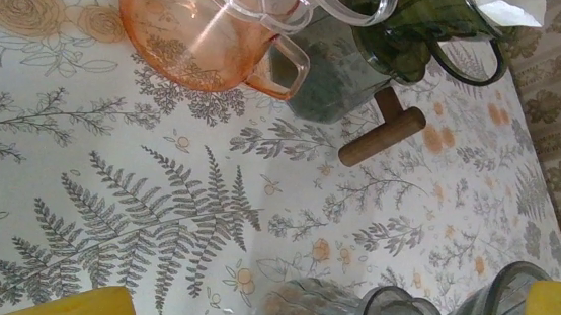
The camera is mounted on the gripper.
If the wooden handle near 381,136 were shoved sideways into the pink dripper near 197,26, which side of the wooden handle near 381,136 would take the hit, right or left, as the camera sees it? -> left
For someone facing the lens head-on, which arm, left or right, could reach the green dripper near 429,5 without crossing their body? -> left
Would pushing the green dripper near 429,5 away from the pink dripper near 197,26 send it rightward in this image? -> yes
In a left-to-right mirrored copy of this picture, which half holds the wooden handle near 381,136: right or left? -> left
